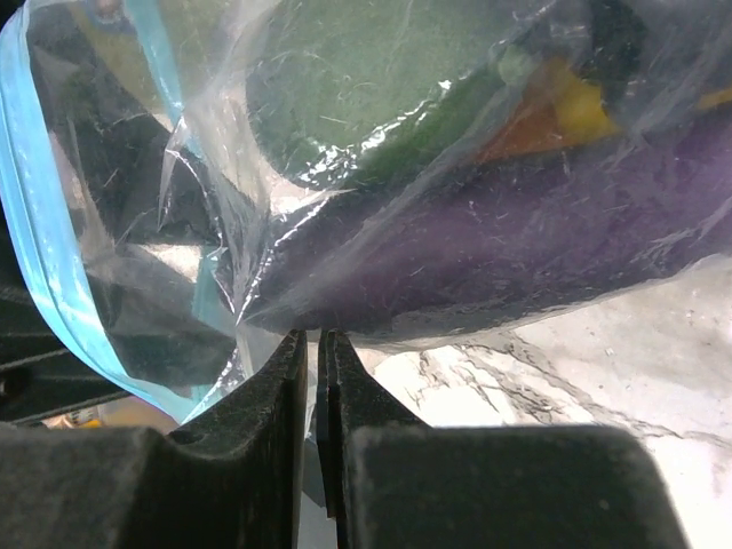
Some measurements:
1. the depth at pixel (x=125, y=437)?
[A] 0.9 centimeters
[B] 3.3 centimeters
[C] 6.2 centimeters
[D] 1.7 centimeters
B
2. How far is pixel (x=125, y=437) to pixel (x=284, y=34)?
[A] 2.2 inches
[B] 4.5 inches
B
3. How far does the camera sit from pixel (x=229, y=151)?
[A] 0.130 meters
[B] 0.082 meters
A
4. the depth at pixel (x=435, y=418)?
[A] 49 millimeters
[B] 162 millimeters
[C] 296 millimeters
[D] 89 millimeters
C
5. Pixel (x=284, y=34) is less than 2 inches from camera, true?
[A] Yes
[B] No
B
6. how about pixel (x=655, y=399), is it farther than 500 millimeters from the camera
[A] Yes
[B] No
B
